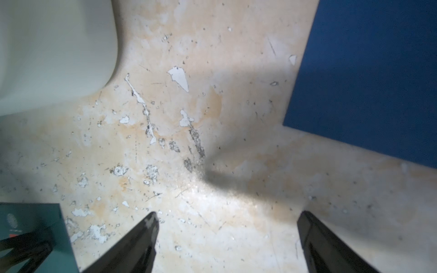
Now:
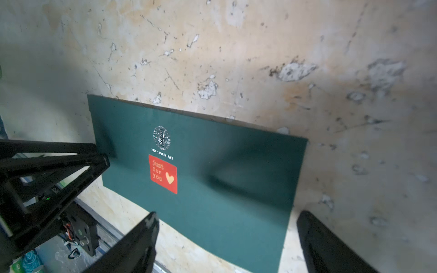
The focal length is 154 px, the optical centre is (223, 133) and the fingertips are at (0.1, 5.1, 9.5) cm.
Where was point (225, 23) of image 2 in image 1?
[83, 145]
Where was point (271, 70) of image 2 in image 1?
[110, 170]
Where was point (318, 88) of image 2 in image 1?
[131, 178]
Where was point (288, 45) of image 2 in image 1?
[113, 157]
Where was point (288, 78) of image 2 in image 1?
[118, 174]
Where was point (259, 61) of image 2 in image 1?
[103, 165]
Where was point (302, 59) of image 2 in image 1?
[121, 164]
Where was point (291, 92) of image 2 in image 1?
[122, 181]
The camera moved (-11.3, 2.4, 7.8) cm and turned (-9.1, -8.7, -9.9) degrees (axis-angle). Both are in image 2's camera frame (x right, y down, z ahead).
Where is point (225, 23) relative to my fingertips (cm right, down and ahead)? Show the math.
Match in image 1: (83, 145)
Lens distortion: small
Corrected for the turn = (83, 145) rotated by (9.1, 8.7, 9.9) degrees = (121, 101)
Parallax in x = 121 - 225 = -104 px
Pixels from centre = 121 - 223 = -102 px
Depth = (focal length × move right - pixels from centre × move ahead) / parallax = (154 × (-11.3) - (-102) × 7.8) / (-104) = (-1740.2 - (-795.6)) / (-104) = -944.6 / (-104) = 9.1 cm
Right of the camera ≈ 0.1 cm
Down from the camera ≈ -6.1 cm
Offset = (right, down, depth) - fingertips = (0.1, -6.1, 9.1) - (0.1, 5.1, 9.5) = (0.0, -11.2, -0.4) cm
Is that point where the fingertips would close? no
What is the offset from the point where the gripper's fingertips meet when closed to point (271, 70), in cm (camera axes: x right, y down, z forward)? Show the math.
Match in image 1: (110, 170)
Lens distortion: small
Corrected for the turn = (110, 170) rotated by (9.1, 8.7, 9.9) degrees = (142, 127)
Parallax in x = 142 - 271 = -129 px
Pixels from centre = 142 - 223 = -81 px
Depth = (focal length × move right - pixels from centre × move ahead) / parallax = (154 × (-11.3) - (-81) × 7.8) / (-129) = (-1740.2 - (-631.8)) / (-129) = -1108.4 / (-129) = 8.6 cm
Right of the camera ≈ 2.7 cm
Down from the camera ≈ -3.3 cm
Offset = (right, down, depth) - fingertips = (2.7, -3.3, 8.6) - (0.1, 5.1, 9.5) = (2.6, -8.4, -0.9) cm
Is that point where the fingertips would close? no
